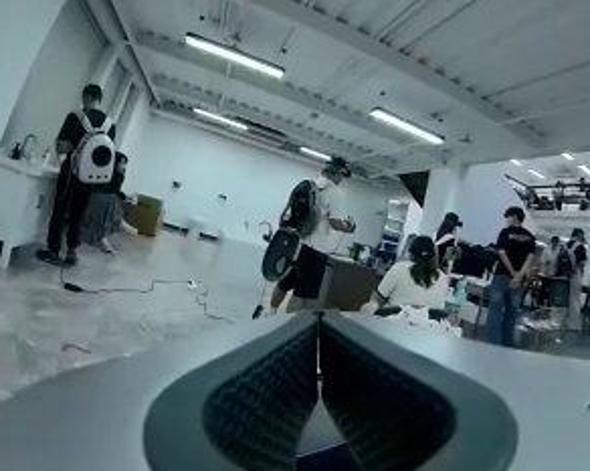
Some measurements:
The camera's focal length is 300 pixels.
Tell me the distance from the camera to pixel (197,106).
=> Around 15.0ft.
Tell me the distance from the camera to pixel (126,265).
=> Around 10.5ft.
Tell me the distance from the camera to pixel (289,126).
=> Around 15.7ft.
Tell me the distance from the camera to pixel (362,75).
=> Around 10.9ft.
